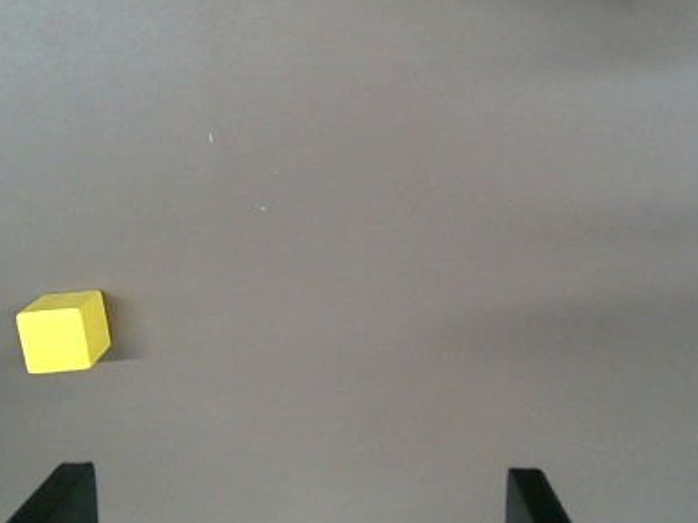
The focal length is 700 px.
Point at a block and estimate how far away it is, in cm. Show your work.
Location: (64, 329)
Edges: (20, 337), (108, 327)
Span in pixels = sqrt((108 - 20)^2 + (337 - 327)^2) = 89 px
Real span: about 6.4 cm
Depth = focal length * real span / span in pixels = 700 * 6.4 / 89 = 50.3 cm
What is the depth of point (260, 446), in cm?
59.2
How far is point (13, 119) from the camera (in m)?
0.537
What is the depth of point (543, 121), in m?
0.537
